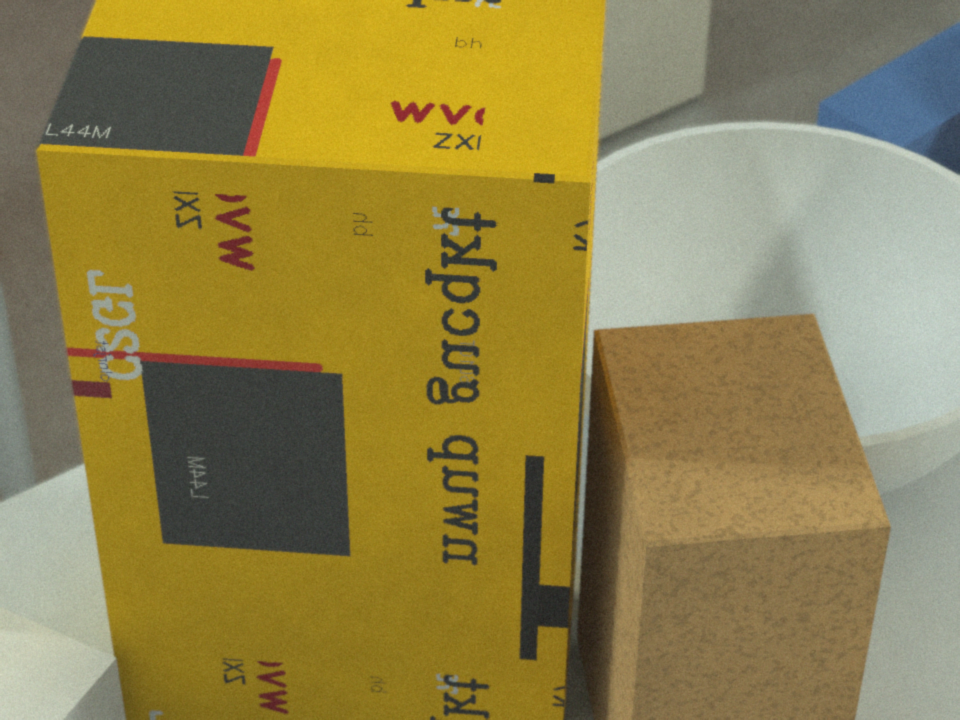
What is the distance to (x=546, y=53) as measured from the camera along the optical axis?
1.344 feet

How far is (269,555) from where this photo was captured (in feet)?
1.48

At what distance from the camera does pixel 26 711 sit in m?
0.46

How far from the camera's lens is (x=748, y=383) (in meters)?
0.44

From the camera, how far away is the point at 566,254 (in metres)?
0.39

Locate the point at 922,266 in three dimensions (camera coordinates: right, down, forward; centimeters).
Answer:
(11.6, -2.4, 58.1)

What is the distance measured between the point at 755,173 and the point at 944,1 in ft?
6.24

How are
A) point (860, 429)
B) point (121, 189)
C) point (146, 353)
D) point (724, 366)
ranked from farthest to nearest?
point (860, 429), point (724, 366), point (146, 353), point (121, 189)

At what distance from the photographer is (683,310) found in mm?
592

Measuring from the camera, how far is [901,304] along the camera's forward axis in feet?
1.91

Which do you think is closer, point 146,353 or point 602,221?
point 146,353

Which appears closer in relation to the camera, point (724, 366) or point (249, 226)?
point (249, 226)

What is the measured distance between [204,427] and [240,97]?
0.07 meters

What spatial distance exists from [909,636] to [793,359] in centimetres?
10.3

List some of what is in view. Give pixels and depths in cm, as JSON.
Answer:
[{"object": "box", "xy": [725, 526], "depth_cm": 41.0}]

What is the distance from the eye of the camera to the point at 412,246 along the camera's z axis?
15.51 inches

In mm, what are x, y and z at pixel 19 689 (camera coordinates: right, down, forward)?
(-96, 69, 463)

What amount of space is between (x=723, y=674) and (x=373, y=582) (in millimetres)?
74
